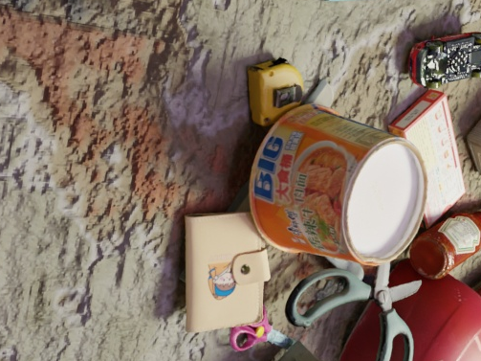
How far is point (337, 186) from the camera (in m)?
0.78
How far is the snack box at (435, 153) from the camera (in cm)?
104.3
